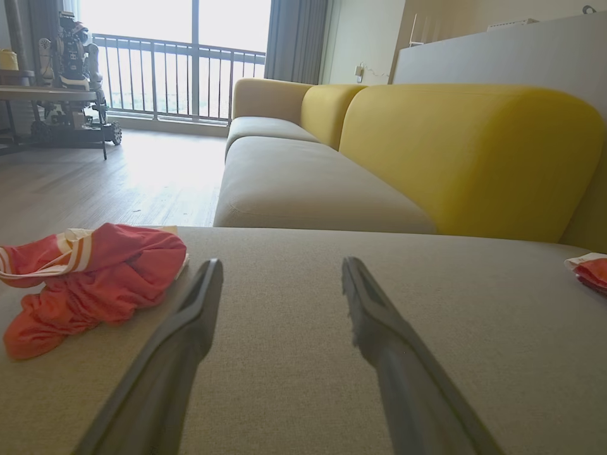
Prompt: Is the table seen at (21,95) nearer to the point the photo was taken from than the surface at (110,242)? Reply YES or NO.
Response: NO.

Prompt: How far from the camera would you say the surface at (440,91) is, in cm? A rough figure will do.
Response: 100cm.

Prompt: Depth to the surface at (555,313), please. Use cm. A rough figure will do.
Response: 40cm.

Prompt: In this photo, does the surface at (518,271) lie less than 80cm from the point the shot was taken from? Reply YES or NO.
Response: YES.

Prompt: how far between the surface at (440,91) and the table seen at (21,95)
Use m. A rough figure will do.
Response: 2.22m.

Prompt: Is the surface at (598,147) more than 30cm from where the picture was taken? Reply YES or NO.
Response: YES.

